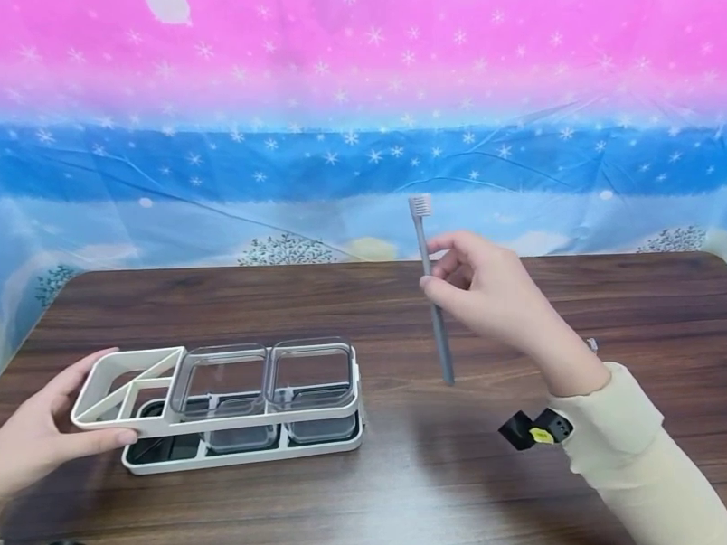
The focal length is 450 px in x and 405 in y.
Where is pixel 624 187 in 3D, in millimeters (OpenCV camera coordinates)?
(375, -137, 615)

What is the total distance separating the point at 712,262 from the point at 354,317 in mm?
606

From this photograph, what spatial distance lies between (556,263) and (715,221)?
0.927 ft

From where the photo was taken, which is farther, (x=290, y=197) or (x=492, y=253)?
(x=290, y=197)

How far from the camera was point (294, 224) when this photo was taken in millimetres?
655

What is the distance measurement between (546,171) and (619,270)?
21.8 centimetres

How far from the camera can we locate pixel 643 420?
285mm

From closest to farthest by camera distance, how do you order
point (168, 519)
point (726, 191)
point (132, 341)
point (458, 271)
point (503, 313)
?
point (503, 313) < point (458, 271) < point (168, 519) < point (132, 341) < point (726, 191)

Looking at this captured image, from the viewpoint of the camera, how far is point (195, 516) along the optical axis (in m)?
0.422

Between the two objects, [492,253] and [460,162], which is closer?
[492,253]

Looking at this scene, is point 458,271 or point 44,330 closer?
point 458,271

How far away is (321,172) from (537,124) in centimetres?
28.9

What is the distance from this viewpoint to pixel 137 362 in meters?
0.437

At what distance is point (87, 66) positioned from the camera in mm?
520

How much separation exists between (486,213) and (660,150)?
251mm

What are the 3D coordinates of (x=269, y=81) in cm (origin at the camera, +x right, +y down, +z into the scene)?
(-10.0, -23.2, 52.6)

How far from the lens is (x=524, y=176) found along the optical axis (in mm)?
617

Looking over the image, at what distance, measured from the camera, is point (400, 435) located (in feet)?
1.552

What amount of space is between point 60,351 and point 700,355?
796 mm

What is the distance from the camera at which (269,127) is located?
0.555 m

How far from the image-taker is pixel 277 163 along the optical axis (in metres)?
0.590

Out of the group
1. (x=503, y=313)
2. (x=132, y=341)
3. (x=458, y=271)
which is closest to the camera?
(x=503, y=313)

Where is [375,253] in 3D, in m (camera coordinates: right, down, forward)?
(0.019, -0.032, 0.685)
